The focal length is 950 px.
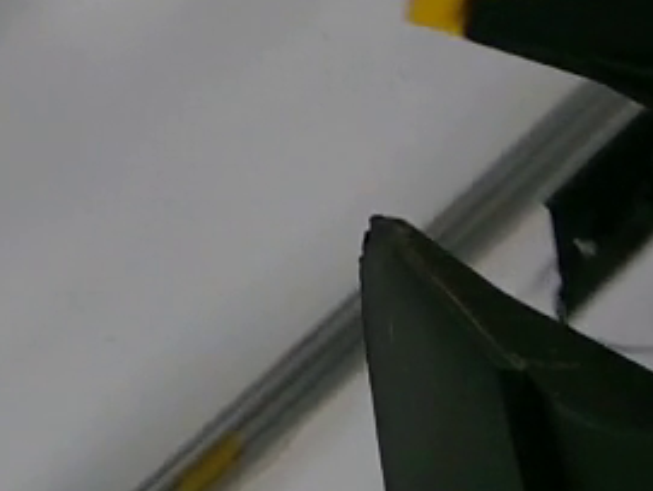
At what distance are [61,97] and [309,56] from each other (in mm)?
110

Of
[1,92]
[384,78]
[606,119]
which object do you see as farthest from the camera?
[606,119]

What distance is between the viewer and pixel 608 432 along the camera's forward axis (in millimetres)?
71

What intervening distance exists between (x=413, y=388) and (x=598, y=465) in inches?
1.97

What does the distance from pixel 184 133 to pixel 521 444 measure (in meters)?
0.283

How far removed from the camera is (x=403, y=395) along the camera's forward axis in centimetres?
12.2

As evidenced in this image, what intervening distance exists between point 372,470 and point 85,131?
0.310 metres

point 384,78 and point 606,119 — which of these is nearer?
point 384,78

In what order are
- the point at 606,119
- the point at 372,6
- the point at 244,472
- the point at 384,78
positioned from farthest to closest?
the point at 606,119
the point at 244,472
the point at 384,78
the point at 372,6

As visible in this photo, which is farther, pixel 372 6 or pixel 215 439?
pixel 215 439

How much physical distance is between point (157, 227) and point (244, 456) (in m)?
0.157

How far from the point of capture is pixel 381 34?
0.396 meters

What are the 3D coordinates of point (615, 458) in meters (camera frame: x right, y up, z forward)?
(0.018, -0.013, 0.066)

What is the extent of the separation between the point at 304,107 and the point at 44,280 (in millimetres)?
126

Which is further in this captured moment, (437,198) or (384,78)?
(437,198)

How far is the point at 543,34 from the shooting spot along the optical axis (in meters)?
0.203

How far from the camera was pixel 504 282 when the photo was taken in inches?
21.34

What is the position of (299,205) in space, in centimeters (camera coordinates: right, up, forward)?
(-1.2, 1.8, 41.3)

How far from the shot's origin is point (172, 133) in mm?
346

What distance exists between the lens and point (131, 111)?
0.329 m

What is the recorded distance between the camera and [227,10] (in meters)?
0.335

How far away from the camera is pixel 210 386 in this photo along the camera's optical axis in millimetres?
433

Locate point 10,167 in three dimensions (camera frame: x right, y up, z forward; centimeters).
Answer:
(-10.6, 2.6, 30.7)
